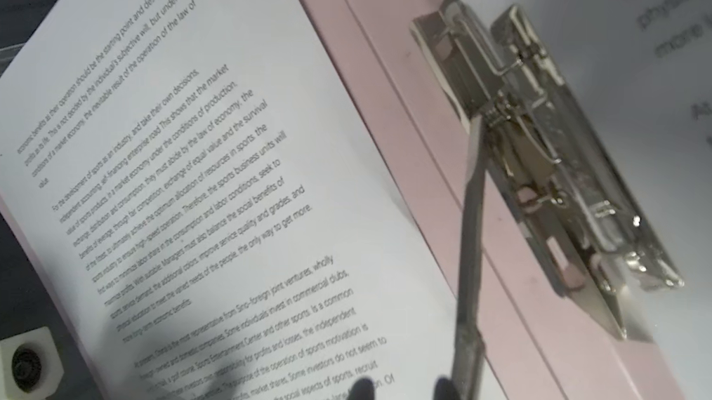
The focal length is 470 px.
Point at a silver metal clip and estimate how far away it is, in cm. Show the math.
Pixel: (599, 250)
Edges: (503, 194), (597, 138)
Span in the image = √((597 − 503)² + (194 − 138)²) = 109 px
Real span ≈ 2.8 cm
Depth = focal length × real span ÷ span in the image = 470 × 2.8 ÷ 109 = 12.1 cm
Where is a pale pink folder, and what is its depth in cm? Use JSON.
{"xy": [594, 394], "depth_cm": 13.5}
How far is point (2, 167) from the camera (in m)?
0.25
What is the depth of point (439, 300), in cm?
15.5
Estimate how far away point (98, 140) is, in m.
0.21
